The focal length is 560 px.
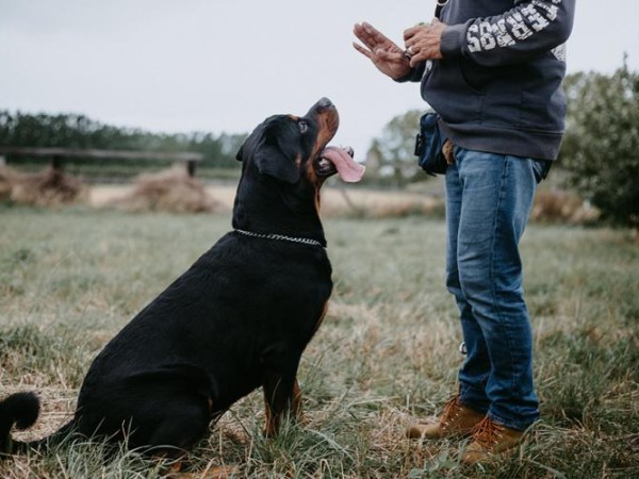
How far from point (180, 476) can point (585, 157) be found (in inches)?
434

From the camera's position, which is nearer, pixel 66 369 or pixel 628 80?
pixel 66 369

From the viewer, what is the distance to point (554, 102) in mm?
2365

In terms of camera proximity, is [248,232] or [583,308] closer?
[248,232]

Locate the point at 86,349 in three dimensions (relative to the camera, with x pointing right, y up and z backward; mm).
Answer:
(-1446, -685, -3488)

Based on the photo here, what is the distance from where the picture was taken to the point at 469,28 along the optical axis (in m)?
2.29

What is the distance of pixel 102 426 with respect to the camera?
2.26 meters

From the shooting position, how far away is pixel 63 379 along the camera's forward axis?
3.10 metres

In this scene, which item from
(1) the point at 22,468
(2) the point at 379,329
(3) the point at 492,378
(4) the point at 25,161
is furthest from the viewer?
(4) the point at 25,161

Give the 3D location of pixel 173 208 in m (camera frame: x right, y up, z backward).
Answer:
(-4.01, 0.86, -15.38)

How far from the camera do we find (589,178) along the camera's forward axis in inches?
438

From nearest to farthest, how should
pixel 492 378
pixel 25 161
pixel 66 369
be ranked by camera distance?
pixel 492 378, pixel 66 369, pixel 25 161

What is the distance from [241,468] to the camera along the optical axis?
2.39 meters

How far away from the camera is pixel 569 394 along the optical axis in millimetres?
3000

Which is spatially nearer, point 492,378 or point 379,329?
point 492,378

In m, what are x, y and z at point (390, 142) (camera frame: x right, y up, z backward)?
(4.29, 5.91, -34.03)

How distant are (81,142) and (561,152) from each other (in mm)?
21967

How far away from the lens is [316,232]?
283 cm

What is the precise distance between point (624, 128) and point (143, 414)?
9.57m

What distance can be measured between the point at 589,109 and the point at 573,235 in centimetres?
270

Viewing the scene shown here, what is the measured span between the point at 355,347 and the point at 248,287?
1648 mm

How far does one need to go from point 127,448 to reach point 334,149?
5.86 feet

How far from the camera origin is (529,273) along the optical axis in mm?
6891
